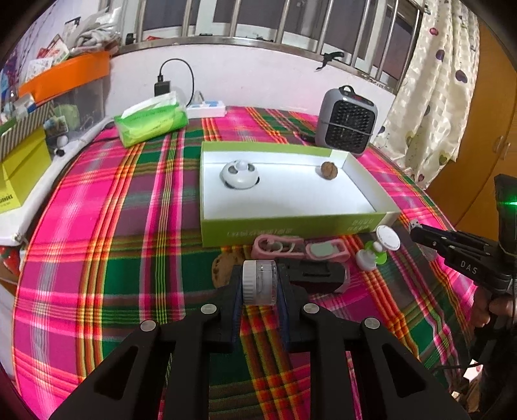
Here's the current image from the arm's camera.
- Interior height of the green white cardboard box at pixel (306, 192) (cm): 4
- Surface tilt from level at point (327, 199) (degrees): 1
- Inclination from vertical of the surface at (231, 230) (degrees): 1
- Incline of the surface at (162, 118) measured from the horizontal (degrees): 28
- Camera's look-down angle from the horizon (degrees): 43
